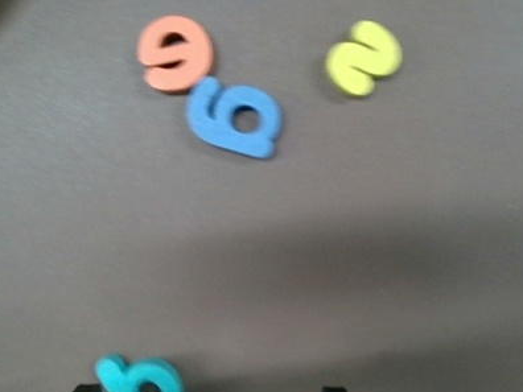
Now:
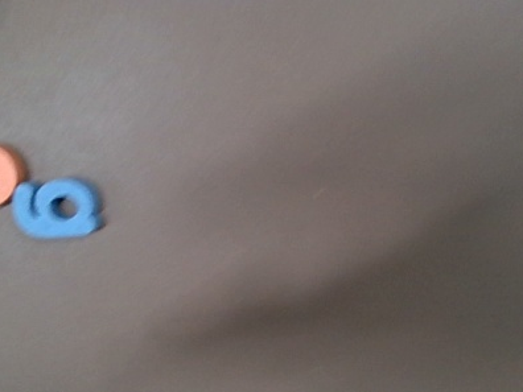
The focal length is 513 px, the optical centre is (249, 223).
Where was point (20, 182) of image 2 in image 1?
[207, 75]
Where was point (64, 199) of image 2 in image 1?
[247, 111]
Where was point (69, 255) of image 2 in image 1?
[222, 174]
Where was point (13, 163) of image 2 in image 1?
[210, 51]
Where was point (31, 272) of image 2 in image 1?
[172, 178]
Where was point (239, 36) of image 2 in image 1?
[496, 10]
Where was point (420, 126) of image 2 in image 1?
out of view
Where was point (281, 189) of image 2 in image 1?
[478, 187]
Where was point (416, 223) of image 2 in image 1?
out of view
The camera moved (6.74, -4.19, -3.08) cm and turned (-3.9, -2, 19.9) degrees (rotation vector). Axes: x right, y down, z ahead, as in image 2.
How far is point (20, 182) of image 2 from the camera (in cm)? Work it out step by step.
In image 1: (207, 75)
Lens distortion: small
Without the rotation = (207, 75) rotated by (3.9, 2, -19.9) degrees = (169, 58)
Shift in x = 169 − 20 = 149 px
Pixels from centre = 169 − 249 = -80 px
Depth = (focal length × move right − pixels from centre × move ahead) ÷ shift = (513 × 6.74 − (-80) × (-3.08)) ÷ 149 = (3457.62 − 246.4) ÷ 149 = 3211.22 ÷ 149 = 21.6 cm
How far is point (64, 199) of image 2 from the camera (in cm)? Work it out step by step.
In image 1: (247, 111)
Lens distortion: small
Without the rotation = (247, 111) rotated by (3.9, 2, -19.9) degrees = (220, 79)
Shift in x = 220 − 64 = 156 px
Pixels from centre = 220 − 249 = -29 px
Depth = (focal length × move right − pixels from centre × move ahead) ÷ shift = (513 × 6.74 − (-29) × (-3.08)) ÷ 156 = (3457.62 − 89.32) ÷ 156 = 3368.3 ÷ 156 = 21.6 cm
